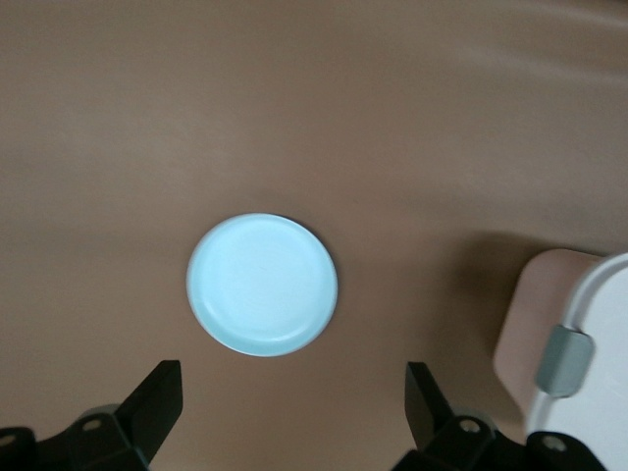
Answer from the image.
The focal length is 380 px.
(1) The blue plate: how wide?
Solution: 18.8 cm
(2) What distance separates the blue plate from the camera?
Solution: 49.3 cm
